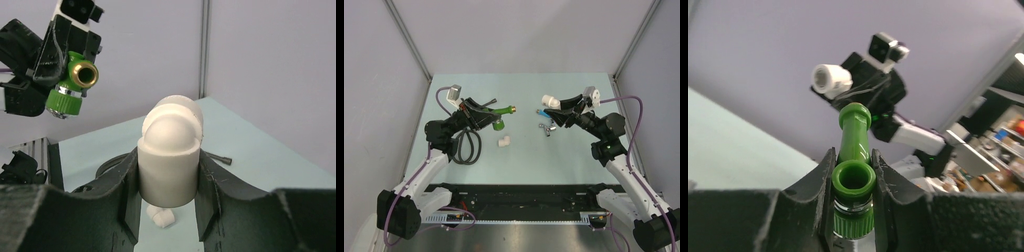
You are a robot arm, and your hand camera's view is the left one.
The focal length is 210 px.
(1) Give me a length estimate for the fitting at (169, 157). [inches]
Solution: around 2.7 inches
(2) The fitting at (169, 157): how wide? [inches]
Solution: Looks like 1.3 inches.
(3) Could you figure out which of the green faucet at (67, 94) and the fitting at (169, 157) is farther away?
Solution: the green faucet
